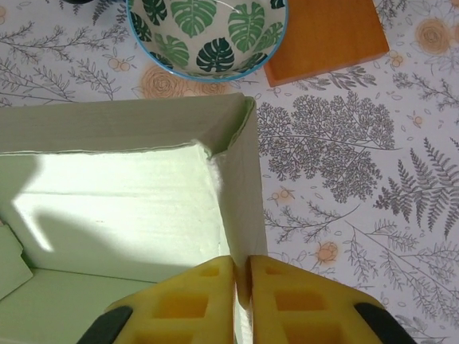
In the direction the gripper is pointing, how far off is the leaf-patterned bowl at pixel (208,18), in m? approximately 0.238 metres
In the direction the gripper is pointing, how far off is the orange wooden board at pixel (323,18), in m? approximately 0.246 metres
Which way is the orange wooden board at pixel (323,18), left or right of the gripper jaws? right
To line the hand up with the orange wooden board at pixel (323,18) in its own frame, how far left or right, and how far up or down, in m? right 0.081 metres; up 0.064 metres
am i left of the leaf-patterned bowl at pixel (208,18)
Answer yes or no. no
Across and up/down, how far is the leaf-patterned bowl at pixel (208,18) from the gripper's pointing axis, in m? left 0.026 metres; up 0.064 metres
